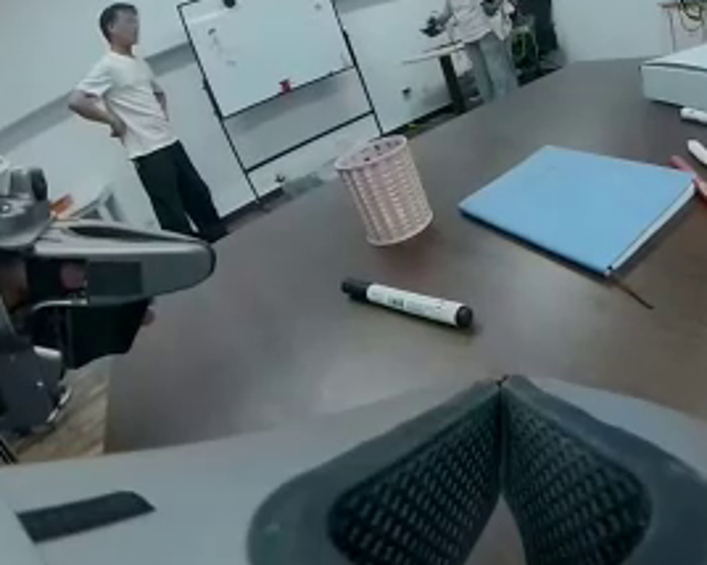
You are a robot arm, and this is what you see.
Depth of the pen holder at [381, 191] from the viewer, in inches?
16.7 in
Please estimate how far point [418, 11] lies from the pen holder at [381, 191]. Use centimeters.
389.7 cm
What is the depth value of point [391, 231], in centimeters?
45.0 cm
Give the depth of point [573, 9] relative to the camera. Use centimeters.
300.2 cm
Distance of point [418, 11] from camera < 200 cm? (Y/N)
N
